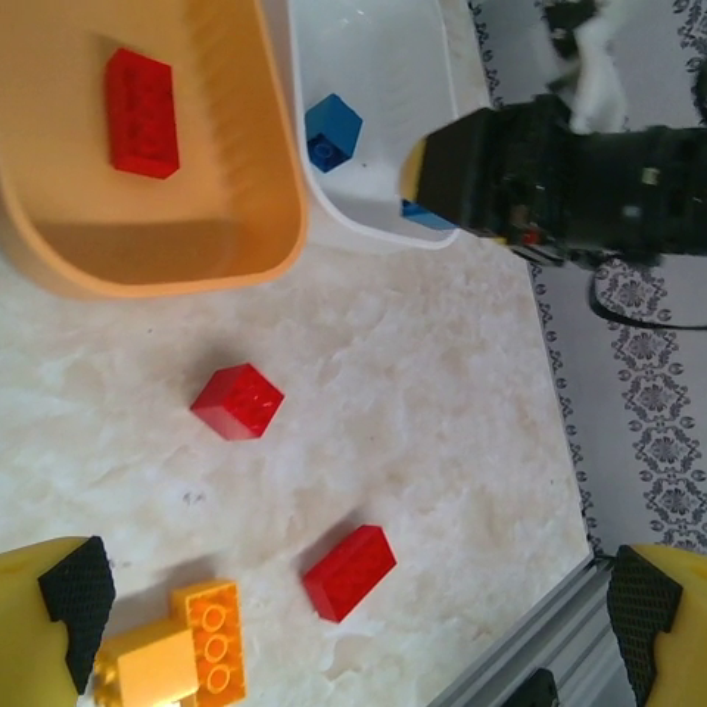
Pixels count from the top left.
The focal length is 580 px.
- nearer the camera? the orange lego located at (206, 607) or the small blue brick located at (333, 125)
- the orange lego
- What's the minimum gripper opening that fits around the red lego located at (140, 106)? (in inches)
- 1.4 in
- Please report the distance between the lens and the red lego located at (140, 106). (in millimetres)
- 322 mm
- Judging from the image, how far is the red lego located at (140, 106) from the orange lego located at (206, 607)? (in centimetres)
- 27.8 cm
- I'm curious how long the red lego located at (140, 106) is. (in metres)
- 0.067 m
